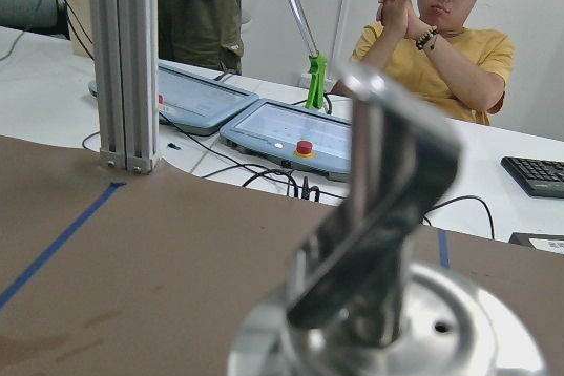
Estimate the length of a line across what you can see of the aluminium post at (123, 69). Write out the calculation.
True span ≈ 6.4 cm
Edges: (95, 70), (156, 69)
Apparent span = √((156 − 95)² + (70 − 69)²) = 61 px
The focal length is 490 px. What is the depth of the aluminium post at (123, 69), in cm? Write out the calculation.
Distance from the camera = focal length × true span ÷ apparent span = 490 × 6.4 ÷ 61 = 51.4 cm
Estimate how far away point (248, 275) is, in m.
0.49
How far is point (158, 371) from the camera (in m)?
0.38
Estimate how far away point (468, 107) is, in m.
1.39
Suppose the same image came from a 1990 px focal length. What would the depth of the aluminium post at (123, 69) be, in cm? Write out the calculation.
Distance from the camera = focal length × true span ÷ apparent span = 1990 × 6.4 ÷ 61 = 208.8 cm
